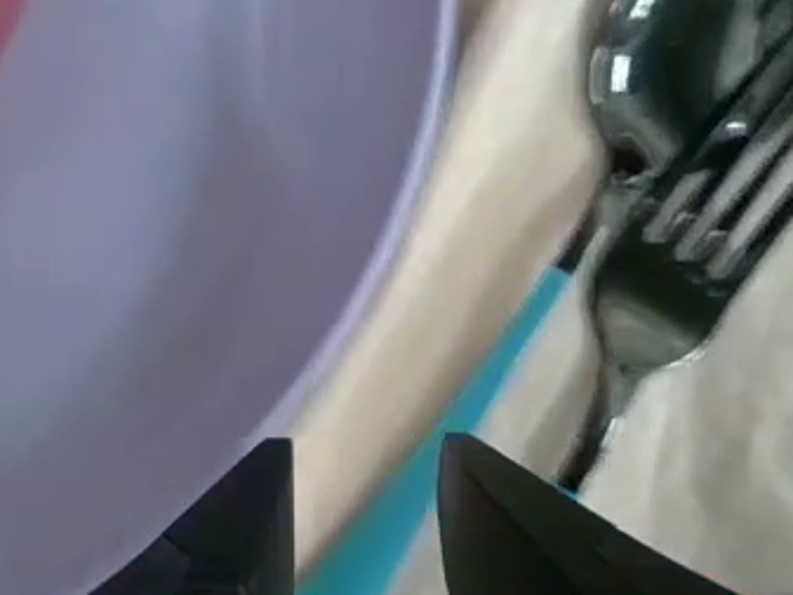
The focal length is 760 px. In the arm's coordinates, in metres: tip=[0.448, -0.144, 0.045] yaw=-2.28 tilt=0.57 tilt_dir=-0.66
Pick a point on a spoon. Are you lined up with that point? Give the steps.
Spoon: pixel (735, 17)
Spot straight below the gripper: (355, 472)
Gap right in the image: about 0.072 m
Gap up in the image: about 0.084 m
Image right, in the arm's axes = (cos(yaw), sin(yaw)) = (cos(-2.28), sin(-2.28)) = (-0.651, -0.759)
Image up, in the arm's axes = (-sin(yaw), cos(yaw)) = (0.759, -0.651)
Move = gap right * image right + gap up * image up = 0.072 * (-0.651, -0.759) + 0.084 * (0.759, -0.651) = (0.017, -0.109) m
Target = tip + move = (0.448, -0.144) + (0.017, -0.109) = (0.465, -0.253) m
Length of the move = sqrt(0.017^2 + (-0.109)^2) = 0.110 m
Lined up (within 0.02 m)? 0.110 >= 0.02, so no
